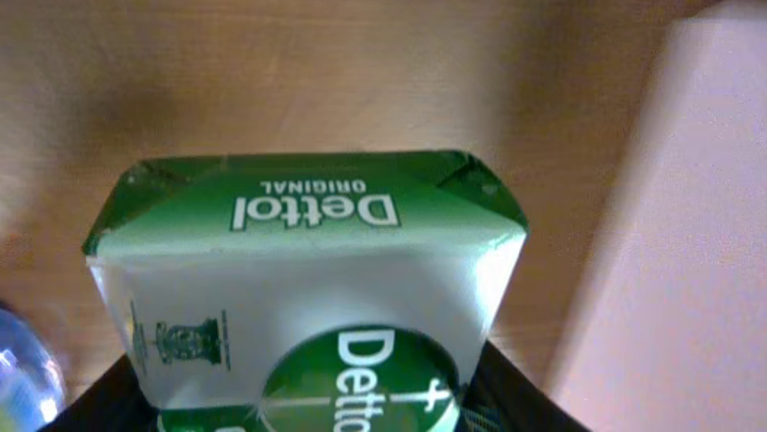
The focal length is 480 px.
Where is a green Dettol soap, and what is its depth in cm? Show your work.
Position in the image: (302, 272)
Opposite edges: (101, 291), (502, 291)
Span in pixels = 502 − 101 = 401 px
Real span ≈ 4.9 cm
Distance from the camera = focal length × real span ÷ span in pixels = 480 × 4.9 ÷ 401 = 5.9 cm
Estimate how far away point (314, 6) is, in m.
0.146
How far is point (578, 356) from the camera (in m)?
0.224
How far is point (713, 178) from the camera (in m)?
0.188
